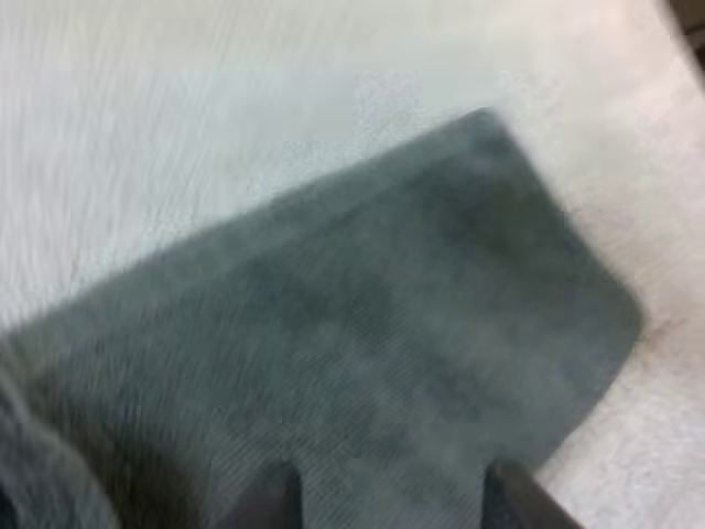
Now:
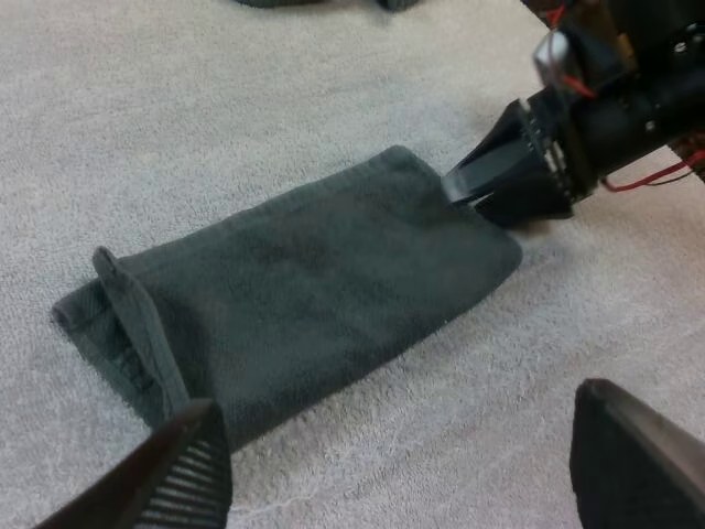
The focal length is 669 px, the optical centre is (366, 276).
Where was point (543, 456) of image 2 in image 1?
out of view
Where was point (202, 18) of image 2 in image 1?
out of view
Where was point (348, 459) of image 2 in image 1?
out of view
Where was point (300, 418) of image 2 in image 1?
out of view
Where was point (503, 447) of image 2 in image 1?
out of view
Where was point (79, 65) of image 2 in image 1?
out of view
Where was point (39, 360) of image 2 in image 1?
out of view
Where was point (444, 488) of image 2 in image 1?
out of view
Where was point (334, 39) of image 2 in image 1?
out of view
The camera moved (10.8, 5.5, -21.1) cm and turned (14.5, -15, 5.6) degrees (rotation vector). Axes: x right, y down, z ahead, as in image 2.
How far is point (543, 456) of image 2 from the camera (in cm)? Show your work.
Same point in image 1: out of view, so can't triangulate
Depth ≈ 39.7 cm
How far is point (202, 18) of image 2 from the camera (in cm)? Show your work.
Same point in image 1: out of view, so can't triangulate
Depth ≈ 55.5 cm
